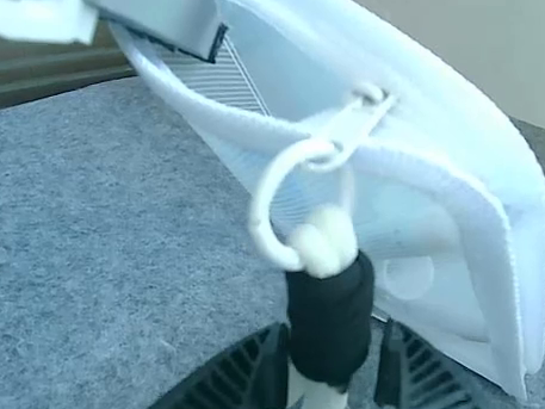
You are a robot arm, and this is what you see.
Of the spot at pixel <403, 11> and the spot at pixel <481, 159>, the more remote from the camera is the spot at pixel <403, 11>.
Of the spot at pixel <137, 178> and the spot at pixel <1, 349>, the more remote from the camera is the spot at pixel <137, 178>.
The camera's distance to the spot at pixel <186, 260> comes out to 13.0 inches.
The spot at pixel <282, 287> lies at roughly 12.1 inches from the camera.
